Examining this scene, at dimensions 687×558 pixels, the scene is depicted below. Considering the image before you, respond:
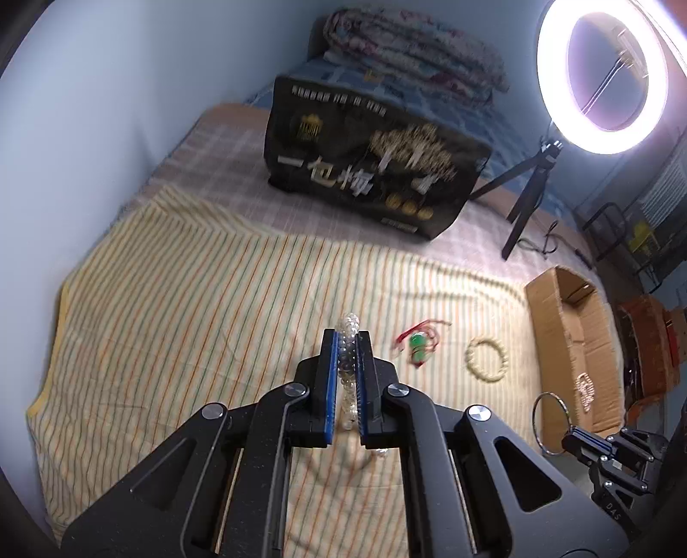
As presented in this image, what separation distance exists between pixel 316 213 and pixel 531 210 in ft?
1.057

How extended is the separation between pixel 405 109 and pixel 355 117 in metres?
0.051

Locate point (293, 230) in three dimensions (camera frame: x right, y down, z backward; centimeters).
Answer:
(-5.6, -4.5, -28.8)

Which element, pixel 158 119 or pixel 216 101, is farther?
pixel 216 101

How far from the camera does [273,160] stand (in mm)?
283

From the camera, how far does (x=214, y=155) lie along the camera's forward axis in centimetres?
32.6

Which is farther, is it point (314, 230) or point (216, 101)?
point (216, 101)

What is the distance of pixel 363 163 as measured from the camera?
0.272 m

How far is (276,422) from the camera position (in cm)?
6.1

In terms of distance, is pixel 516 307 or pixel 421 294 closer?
pixel 421 294

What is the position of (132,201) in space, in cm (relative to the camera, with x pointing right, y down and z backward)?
(-26.7, -8.7, -24.7)

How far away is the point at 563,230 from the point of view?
20.04 inches

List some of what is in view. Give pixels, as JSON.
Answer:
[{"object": "white pearl necklace", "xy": [349, 369]}]

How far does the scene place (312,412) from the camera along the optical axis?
71 millimetres

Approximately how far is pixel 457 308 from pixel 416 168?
0.165 meters

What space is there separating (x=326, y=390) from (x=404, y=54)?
3.550ft

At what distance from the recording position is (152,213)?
23.7cm

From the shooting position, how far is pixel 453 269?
311 millimetres
